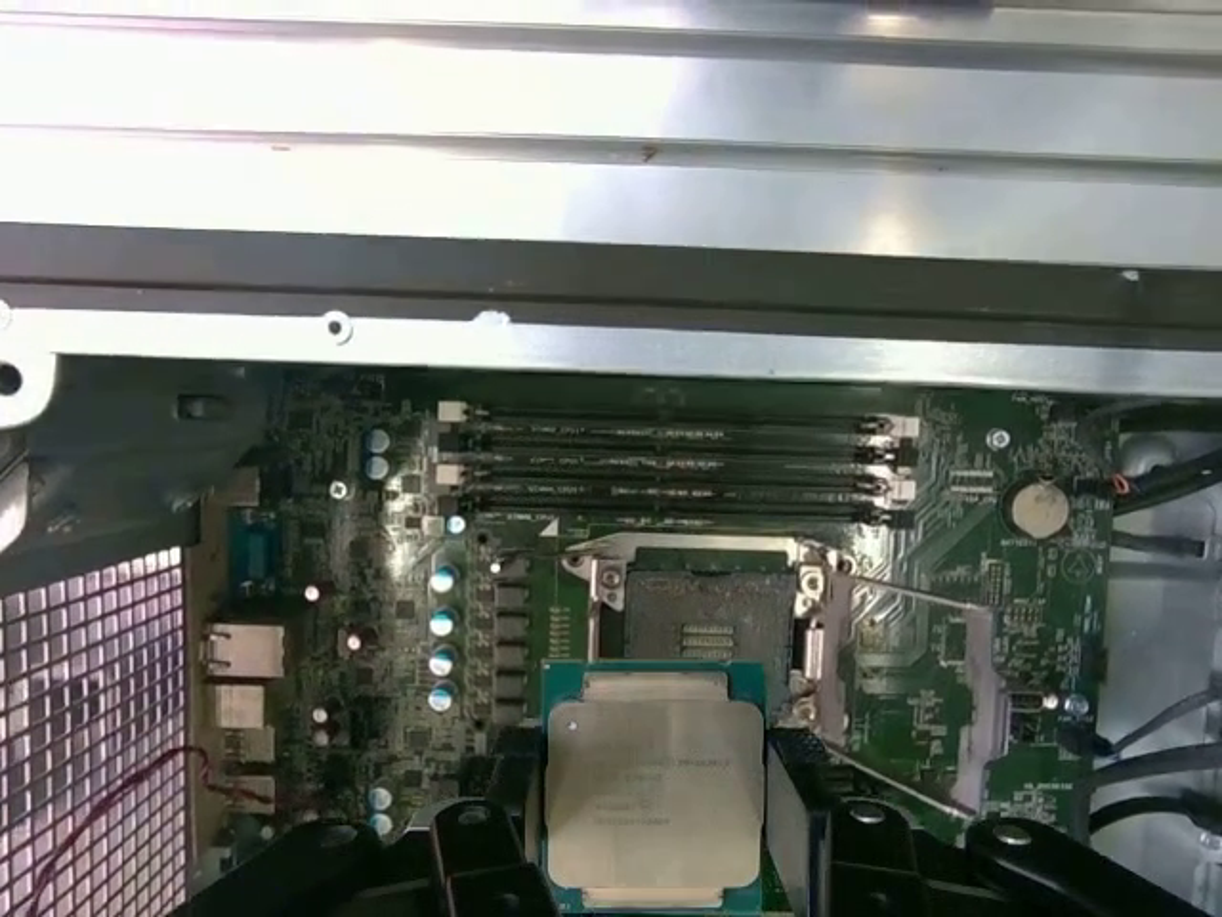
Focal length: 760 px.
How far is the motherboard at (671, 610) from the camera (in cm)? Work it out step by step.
Physical size: about 30.6 cm
Endpoints: (230, 595), (1102, 626)
Size in pixels = sqrt((1102 - 230)^2 + (626 - 595)^2) = 873 px
Depth = focal length * physical size / size in pixels = 760 * 30.6 / 873 = 26.6 cm
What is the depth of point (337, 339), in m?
0.110
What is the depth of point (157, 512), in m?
0.187
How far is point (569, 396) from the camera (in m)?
0.261
